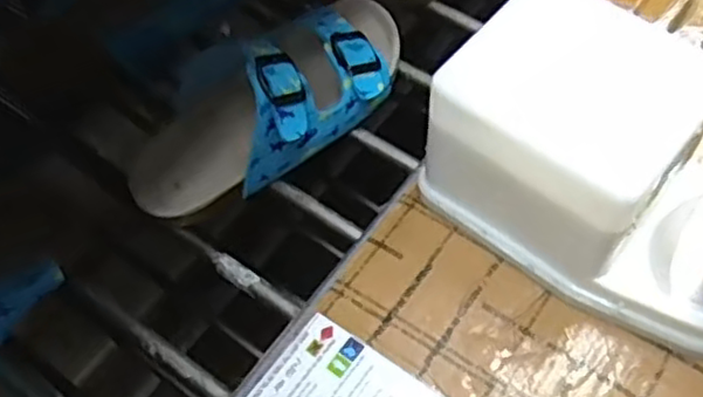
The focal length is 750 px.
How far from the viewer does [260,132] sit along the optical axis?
1.508ft

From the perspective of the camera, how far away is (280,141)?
1.524ft

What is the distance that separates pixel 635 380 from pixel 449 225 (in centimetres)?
12.4

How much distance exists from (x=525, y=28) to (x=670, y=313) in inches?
6.07

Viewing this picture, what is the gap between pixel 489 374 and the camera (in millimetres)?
371

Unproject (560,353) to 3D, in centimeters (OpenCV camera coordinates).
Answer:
(10.6, 7.8, 37.3)

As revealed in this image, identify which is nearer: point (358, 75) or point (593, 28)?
point (593, 28)

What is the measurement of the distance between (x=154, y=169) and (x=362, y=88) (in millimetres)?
144

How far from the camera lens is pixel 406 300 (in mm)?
395

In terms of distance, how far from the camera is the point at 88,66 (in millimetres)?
588

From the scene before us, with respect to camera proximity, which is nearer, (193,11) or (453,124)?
(453,124)

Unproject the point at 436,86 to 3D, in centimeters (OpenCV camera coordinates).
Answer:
(3.9, -5.1, 34.2)

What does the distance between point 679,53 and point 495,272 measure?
141 millimetres

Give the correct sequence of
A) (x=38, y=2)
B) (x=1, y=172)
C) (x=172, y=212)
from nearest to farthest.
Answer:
(x=172, y=212), (x=1, y=172), (x=38, y=2)

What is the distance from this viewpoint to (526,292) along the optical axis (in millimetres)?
393

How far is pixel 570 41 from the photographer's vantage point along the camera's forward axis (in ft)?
1.159

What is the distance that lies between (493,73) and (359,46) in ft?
0.540

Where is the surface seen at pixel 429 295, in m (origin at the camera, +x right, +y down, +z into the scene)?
(0.042, 0.052, 0.396)

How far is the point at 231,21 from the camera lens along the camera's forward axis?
1.898ft

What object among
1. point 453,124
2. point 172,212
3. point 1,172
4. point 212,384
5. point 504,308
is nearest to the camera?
point 453,124

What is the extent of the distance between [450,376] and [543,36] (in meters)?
0.172

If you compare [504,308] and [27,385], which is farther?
[27,385]

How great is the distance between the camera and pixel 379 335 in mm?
385
